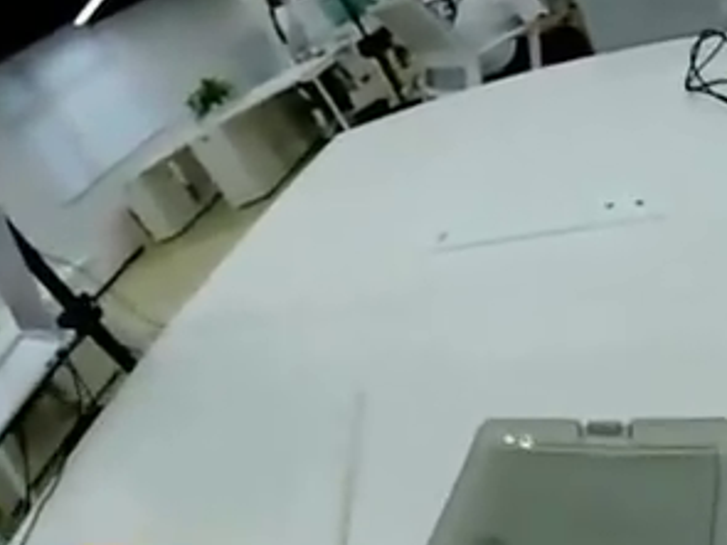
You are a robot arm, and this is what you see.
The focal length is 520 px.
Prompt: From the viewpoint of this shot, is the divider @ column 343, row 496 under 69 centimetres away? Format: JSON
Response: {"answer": true}

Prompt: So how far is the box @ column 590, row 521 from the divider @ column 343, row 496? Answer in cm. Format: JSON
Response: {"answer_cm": 18.8}

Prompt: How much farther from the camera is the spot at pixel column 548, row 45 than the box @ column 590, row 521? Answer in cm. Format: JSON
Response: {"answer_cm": 164.8}

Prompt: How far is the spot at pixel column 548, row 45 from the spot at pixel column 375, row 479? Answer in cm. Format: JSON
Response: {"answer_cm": 200.8}

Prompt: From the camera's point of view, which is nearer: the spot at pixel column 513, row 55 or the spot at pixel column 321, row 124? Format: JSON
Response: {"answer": "spot at pixel column 513, row 55"}

